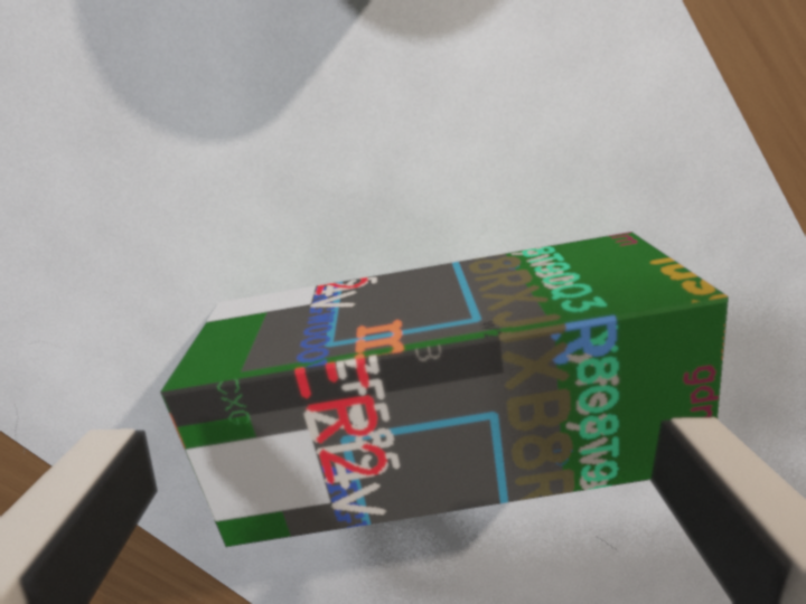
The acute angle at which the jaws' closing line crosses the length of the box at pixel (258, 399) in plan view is 9°.
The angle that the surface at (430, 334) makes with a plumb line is 0°.
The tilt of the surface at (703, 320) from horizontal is 0°.
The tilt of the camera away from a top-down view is 24°.
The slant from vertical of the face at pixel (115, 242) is 90°.
